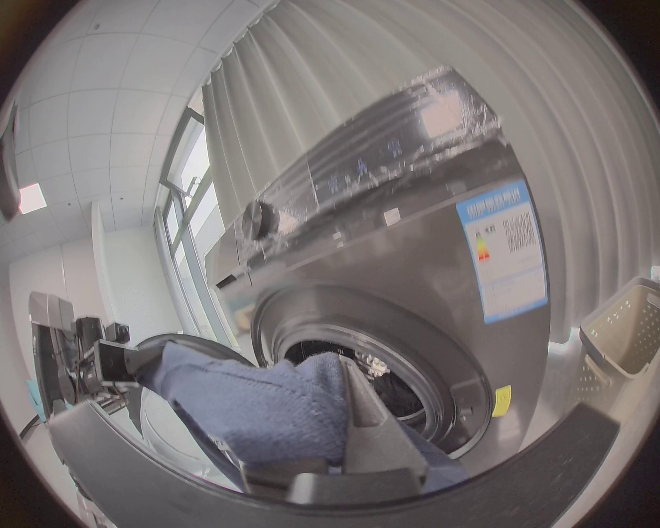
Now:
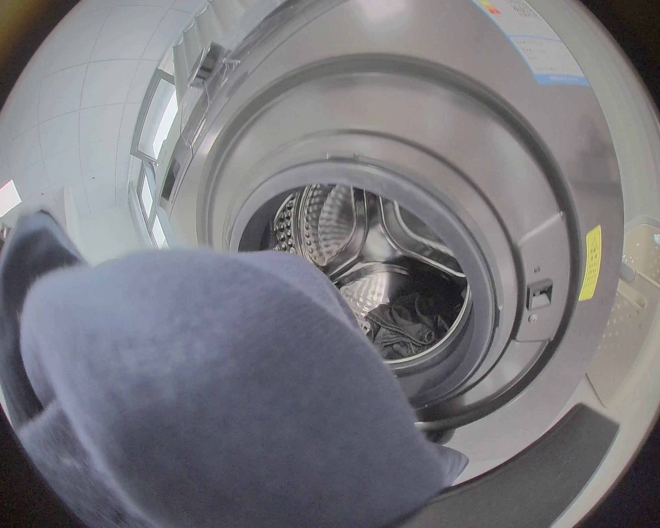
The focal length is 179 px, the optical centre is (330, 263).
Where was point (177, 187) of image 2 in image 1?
[232, 290]
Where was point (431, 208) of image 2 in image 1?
[403, 370]
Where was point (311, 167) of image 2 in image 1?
[342, 336]
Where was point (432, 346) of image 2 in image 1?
[416, 411]
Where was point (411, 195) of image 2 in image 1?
[393, 363]
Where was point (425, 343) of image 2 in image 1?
[413, 407]
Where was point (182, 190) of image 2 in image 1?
[237, 296]
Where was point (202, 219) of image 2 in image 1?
[256, 322]
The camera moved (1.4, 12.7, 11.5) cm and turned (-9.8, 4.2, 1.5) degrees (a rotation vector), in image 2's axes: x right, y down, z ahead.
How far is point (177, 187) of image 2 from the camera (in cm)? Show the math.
In image 1: (232, 290)
Lens distortion: too large to triangulate
Depth ≈ 21.8 cm
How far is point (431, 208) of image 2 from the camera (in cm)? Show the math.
In image 1: (403, 370)
Lens distortion: too large to triangulate
Depth ≈ 9.8 cm
